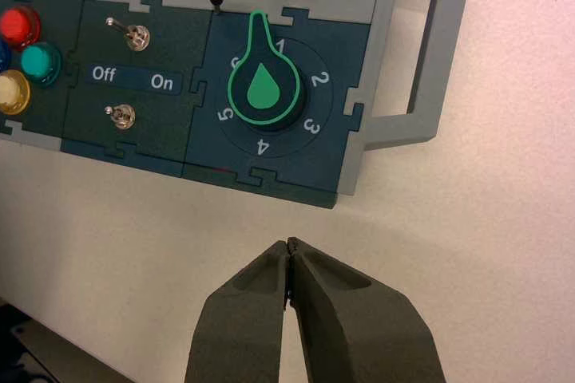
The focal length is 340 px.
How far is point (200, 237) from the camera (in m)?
0.310
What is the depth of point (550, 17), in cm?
24.7
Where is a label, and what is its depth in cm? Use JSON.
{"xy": [133, 79], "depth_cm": 22.8}
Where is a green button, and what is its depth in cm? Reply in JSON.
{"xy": [41, 62], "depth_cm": 23.4}
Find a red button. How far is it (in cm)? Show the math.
Pixel: (19, 25)
Endpoints: (1, 35), (39, 16)
Size in pixels = sqrt((39 - 1)^2 + (35 - 16)^2) = 42 px
Physical size ≈ 2.9 cm
Depth = focal length * physical size / size in pixels = 340 * 2.9 / 42 = 23.5 cm
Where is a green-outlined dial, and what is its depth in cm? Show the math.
Pixel: (264, 88)
Endpoints: (228, 93), (288, 58)
Size in pixels = sqrt((288 - 228)^2 + (93 - 58)^2) = 69 px
Physical size ≈ 3.9 cm
Depth = focal length * physical size / size in pixels = 340 * 3.9 / 69 = 19.2 cm
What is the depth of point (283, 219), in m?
0.293
